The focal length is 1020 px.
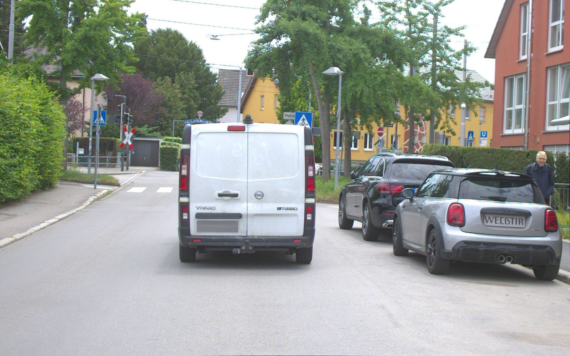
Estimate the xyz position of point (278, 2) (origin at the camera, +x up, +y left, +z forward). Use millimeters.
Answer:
(5892, 143, 34993)

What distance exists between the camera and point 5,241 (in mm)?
16814

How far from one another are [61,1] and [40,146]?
17908 mm

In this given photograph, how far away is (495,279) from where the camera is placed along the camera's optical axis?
13.4m

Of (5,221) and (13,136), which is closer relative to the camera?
(5,221)

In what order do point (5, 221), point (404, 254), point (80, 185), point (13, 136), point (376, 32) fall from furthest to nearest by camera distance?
point (376, 32)
point (80, 185)
point (13, 136)
point (5, 221)
point (404, 254)

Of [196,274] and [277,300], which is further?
[196,274]

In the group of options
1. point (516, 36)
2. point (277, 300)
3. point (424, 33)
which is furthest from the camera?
point (424, 33)

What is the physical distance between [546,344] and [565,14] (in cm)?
2826

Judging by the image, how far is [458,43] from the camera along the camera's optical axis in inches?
2022

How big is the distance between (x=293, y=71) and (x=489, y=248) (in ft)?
73.0

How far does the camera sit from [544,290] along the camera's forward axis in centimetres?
1260

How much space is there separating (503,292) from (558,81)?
24.7m

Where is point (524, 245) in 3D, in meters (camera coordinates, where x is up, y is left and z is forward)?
(-0.91, -3.10, 13.06)

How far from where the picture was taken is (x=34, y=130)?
26.5m

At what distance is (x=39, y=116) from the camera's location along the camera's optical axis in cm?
2673

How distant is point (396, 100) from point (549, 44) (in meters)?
7.40

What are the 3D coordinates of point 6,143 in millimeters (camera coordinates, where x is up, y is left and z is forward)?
(726, 6437, 23661)

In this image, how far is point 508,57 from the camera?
131 ft

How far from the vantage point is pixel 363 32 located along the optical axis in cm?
4227

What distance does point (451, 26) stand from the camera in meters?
51.0

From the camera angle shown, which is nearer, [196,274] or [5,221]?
[196,274]

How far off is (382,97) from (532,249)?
95.3 feet
